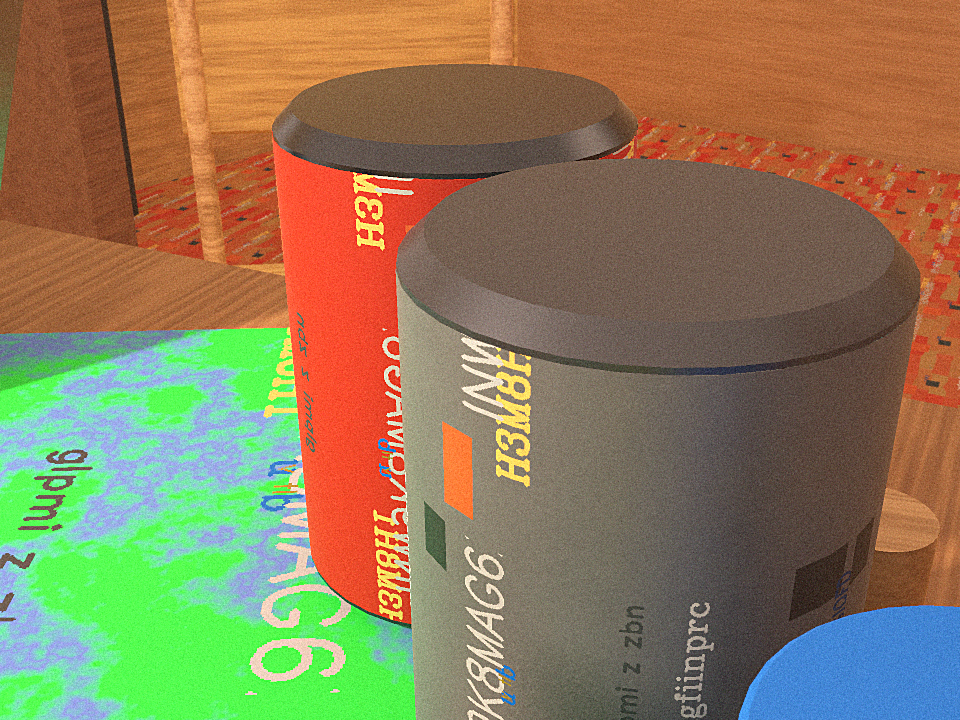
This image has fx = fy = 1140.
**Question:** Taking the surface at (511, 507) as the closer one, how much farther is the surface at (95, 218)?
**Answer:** 1.932 m

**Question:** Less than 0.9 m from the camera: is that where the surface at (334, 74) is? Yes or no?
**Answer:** no

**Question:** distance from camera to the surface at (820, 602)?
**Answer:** 0.156 m

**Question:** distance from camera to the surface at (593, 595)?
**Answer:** 0.149 m

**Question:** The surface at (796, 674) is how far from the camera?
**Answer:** 0.113 m

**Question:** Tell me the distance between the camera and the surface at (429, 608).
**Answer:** 0.173 m

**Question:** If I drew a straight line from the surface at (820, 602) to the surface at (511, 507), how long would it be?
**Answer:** 0.045 m

